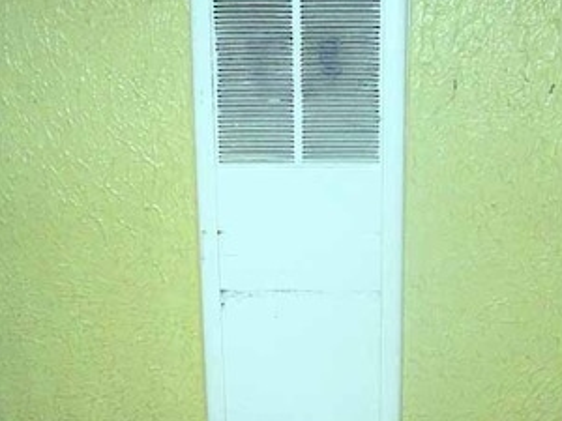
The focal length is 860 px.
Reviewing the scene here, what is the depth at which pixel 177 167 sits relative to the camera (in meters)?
1.66

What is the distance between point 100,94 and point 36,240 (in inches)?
12.7

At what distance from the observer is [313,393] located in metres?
1.71

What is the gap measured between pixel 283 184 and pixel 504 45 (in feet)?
1.55

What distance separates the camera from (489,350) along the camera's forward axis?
169 centimetres

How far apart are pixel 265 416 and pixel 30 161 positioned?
26.7 inches

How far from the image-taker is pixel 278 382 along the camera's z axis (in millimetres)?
1708

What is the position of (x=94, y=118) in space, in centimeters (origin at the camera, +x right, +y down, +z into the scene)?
(-35, -17, 165)

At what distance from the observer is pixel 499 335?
168 centimetres

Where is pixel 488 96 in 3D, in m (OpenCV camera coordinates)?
(0.38, -0.21, 1.57)

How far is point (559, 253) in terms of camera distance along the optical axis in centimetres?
163

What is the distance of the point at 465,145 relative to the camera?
62.8 inches

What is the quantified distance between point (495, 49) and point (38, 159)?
0.89 m

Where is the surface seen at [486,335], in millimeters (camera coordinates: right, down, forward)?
(407, 249, 1683)

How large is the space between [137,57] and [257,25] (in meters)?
0.25

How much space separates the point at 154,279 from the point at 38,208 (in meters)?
0.26

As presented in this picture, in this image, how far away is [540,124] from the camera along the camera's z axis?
1.58m

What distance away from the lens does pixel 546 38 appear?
1539mm
